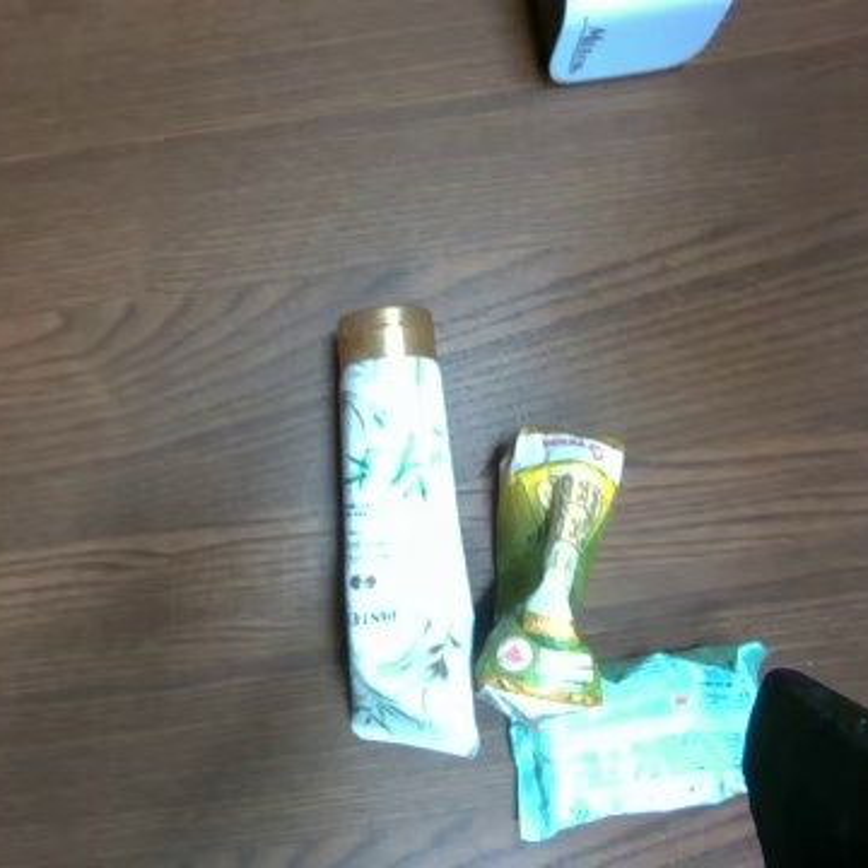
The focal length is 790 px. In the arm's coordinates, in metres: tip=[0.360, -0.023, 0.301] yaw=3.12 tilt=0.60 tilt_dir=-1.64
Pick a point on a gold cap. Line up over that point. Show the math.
Gold cap: at (391, 329)
Going straight down, the gripper lands at: (299, 588)
Gap right in the picture ≈ 0.042 m
Gap up in the picture ≈ 0.125 m
Picture right, in the arm's axes = (cos(yaw), sin(yaw)) = (cos(3.12), sin(3.12)) = (-1.000, 0.022)
Picture up, in the arm's axes = (-sin(yaw), cos(yaw)) = (-0.022, -1.000)
Move = gap right · picture right + gap up · picture up = 0.042 · (-1.000, 0.022) + 0.125 · (-0.022, -1.000) = (-0.045, -0.124) m
Target = tip + move = (0.360, -0.023) + (-0.045, -0.124) = (0.315, -0.147) m
Length of the move = √((-0.045)² + (-0.124)²) = 0.132 m
Lined up to begin with (within 0.02 m)? 0.132 ≥ 0.02, so no
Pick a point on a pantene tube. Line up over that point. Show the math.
Pantene tube: at (406, 577)
Going straight down, the gripper lands at: (299, 588)
Gap right in the picture ≈ 0.049 m
Gap up in the picture ≈ 0.007 m
Picture right, in the arm's axes = (cos(yaw), sin(yaw)) = (cos(3.12), sin(3.12)) = (-1.000, 0.022)
Picture up, in the arm's axes = (-sin(yaw), cos(yaw)) = (-0.022, -1.000)
Move = gap right · picture right + gap up · picture up = 0.049 · (-1.000, 0.022) + 0.007 · (-0.022, -1.000) = (-0.049, -0.006) m
Target = tip + move = (0.360, -0.023) + (-0.049, -0.006) = (0.311, -0.029) m
Length of the move = √((-0.049)² + (-0.006)²) = 0.049 m
Lined up to begin with (within 0.02 m)? 0.049 ≥ 0.02, so no
